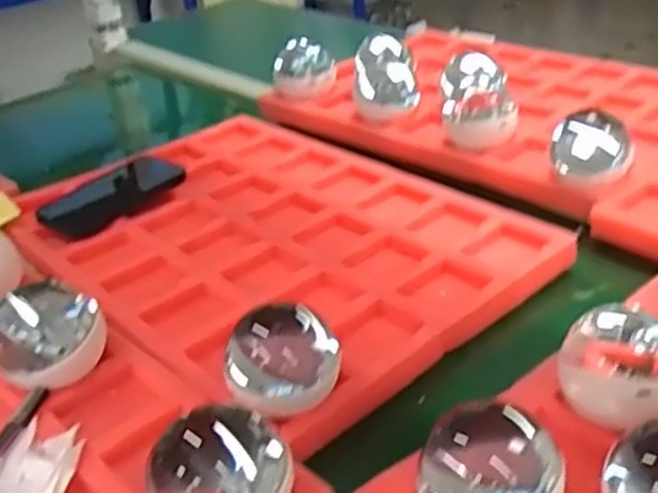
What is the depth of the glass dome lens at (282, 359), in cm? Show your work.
Opposite edges: (223, 359), (341, 359)
True size ≈ 7.8 cm
Apparent size = 341 − 223 = 118 px
Focal length ≈ 820 px
Depth = focal length × true size / apparent size = 820 × 7.8 / 118 = 54.2 cm
